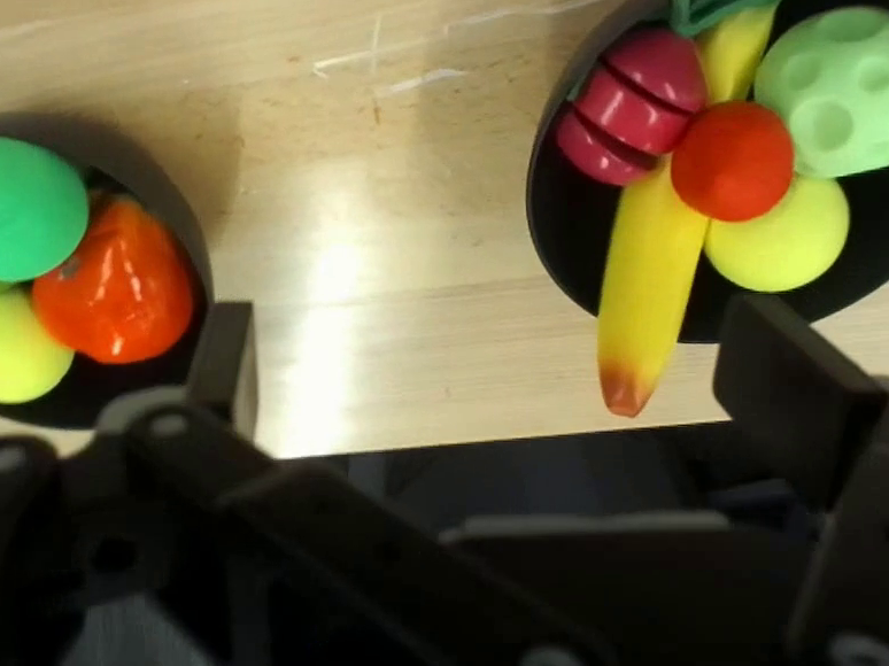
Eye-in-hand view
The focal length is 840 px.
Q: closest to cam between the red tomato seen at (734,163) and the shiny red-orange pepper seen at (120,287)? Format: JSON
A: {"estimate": "red tomato"}
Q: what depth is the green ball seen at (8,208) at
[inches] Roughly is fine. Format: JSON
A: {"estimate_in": 13}
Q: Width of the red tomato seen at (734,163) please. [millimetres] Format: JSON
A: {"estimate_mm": 43}
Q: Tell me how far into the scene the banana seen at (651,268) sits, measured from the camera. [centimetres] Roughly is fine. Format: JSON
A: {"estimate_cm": 34}
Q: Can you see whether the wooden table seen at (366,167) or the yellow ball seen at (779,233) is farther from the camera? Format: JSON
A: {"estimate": "wooden table"}
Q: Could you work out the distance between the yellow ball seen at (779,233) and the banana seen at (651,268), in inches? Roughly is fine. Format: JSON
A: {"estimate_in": 2}
